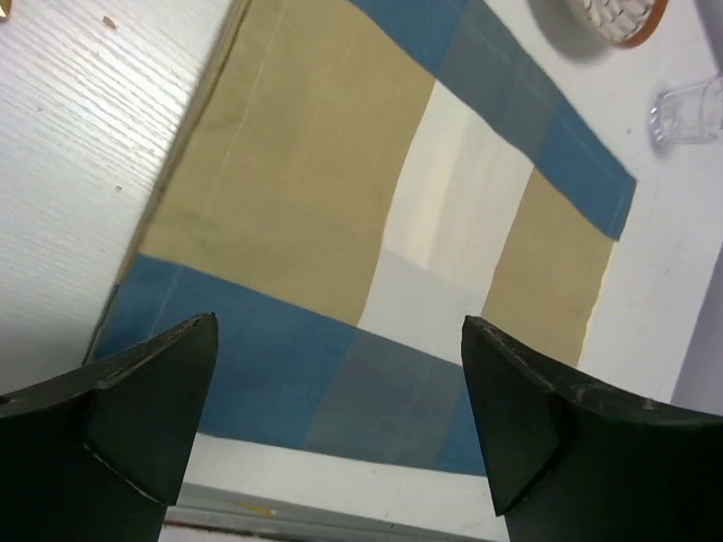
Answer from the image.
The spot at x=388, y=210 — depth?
About 32.3cm.
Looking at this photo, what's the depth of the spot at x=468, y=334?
About 13.9cm.
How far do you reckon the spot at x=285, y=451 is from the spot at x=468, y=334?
About 21.2cm.
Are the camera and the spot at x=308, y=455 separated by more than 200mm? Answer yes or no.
Yes.
